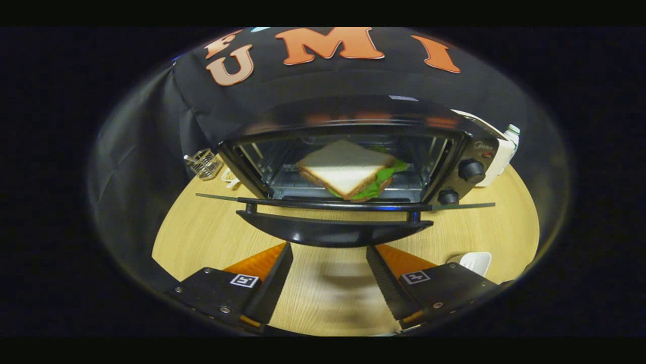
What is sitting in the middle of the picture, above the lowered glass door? It is a sandwich on white bread with green lettuce sticking out.
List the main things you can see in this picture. There is a toaster oven with a sandwich inside, a pale wooden table, a black cloth backdrop with orange letters, and two black and orange gripper fingers.
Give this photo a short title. Robot gripper facing an open oven
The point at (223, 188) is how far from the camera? 0.47 m
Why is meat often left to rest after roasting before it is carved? Resting lets the juices settle back into the meat, so less runs out when it is cut.
